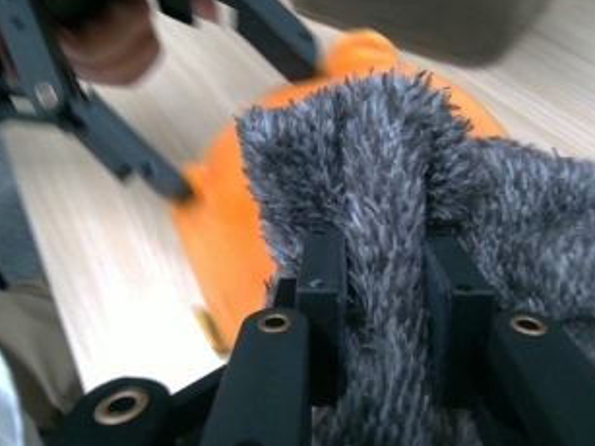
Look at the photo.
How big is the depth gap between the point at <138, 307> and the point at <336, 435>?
Around 15.1cm, I think.

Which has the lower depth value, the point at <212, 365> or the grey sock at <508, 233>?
It's the grey sock at <508, 233>.

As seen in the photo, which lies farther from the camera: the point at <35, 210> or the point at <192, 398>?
It would be the point at <35, 210>.

